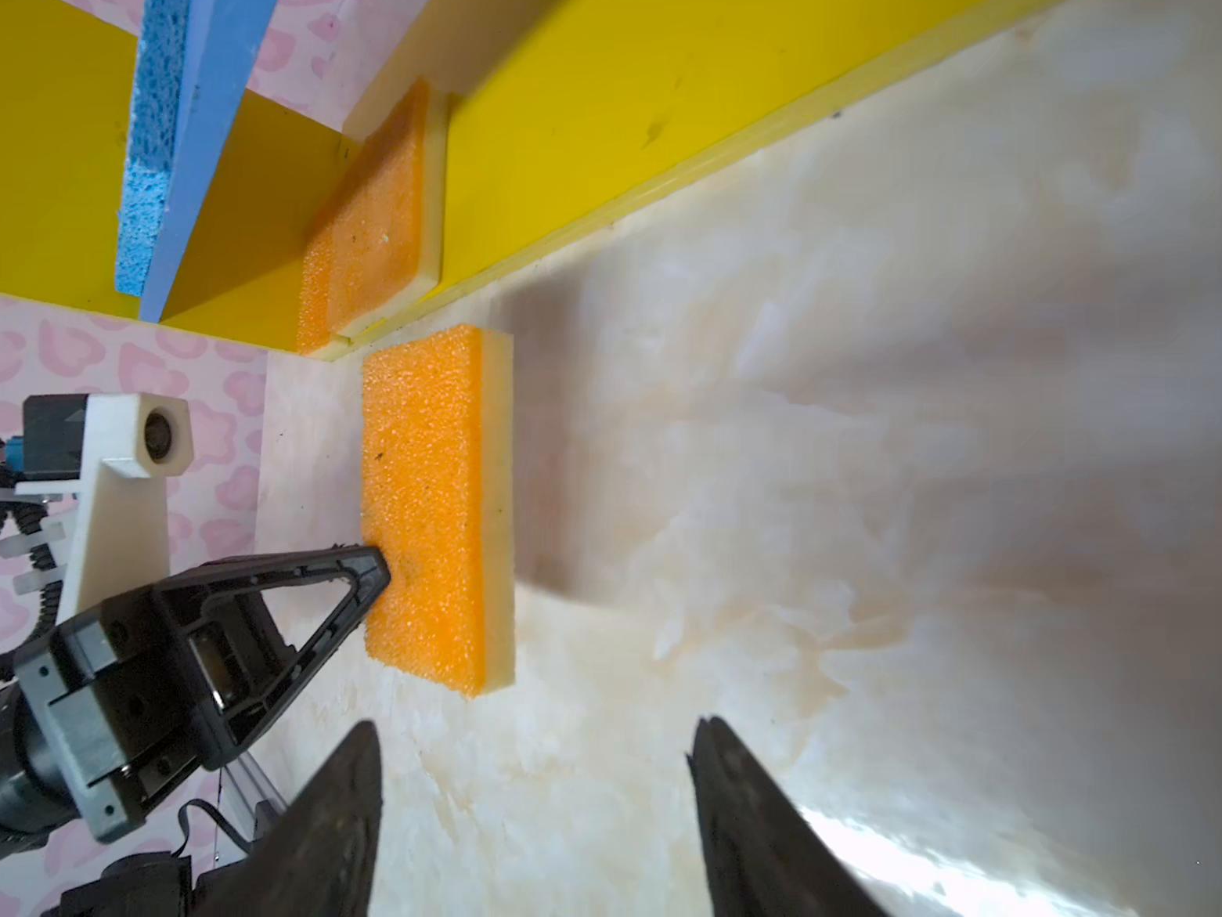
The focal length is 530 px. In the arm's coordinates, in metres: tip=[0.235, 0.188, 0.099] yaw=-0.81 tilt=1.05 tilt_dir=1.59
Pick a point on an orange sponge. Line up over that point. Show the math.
Orange sponge: at (437, 386)
Where the gripper would land: (782, 671)
Error right in the picture ≈ -0.085 m
Error up in the picture ≈ 0.086 m
Picture right, in the arm's axes = (cos(yaw), sin(yaw)) = (cos(-0.81), sin(-0.81)) = (0.689, -0.724)
Picture up, in the arm's axes = (-sin(yaw), cos(yaw)) = (0.724, 0.689)
Move = error right × picture right + error up × picture up = -0.085 × (0.689, -0.724) + 0.086 × (0.724, 0.689) = (0.004, 0.121) m
Target = tip + move = (0.235, 0.188) + (0.004, 0.121) = (0.239, 0.309) m
Distance to move = √(0.004² + 0.121²) = 0.121 m
Already lined up (within 0.02 m)? 0.121 ≥ 0.02, so no
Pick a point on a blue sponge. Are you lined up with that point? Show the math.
Blue sponge: at (165, 11)
Where the gripper would land: (782, 671)
Error right in the picture ≈ -0.157 m
Error up in the picture ≈ 0.235 m
Picture right, in the arm's axes = (cos(yaw), sin(yaw)) = (cos(-0.81), sin(-0.81)) = (0.689, -0.724)
Picture up, in the arm's axes = (-sin(yaw), cos(yaw)) = (0.724, 0.689)
Move = error right × picture right + error up × picture up = -0.157 × (0.689, -0.724) + 0.235 × (0.724, 0.689) = (0.062, 0.276) m
Target = tip + move = (0.235, 0.188) + (0.062, 0.276) = (0.297, 0.464) m
Distance to move = √(0.062² + 0.276²) = 0.283 m
Lined up (within 0.02 m)? 0.283 ≥ 0.02, so no
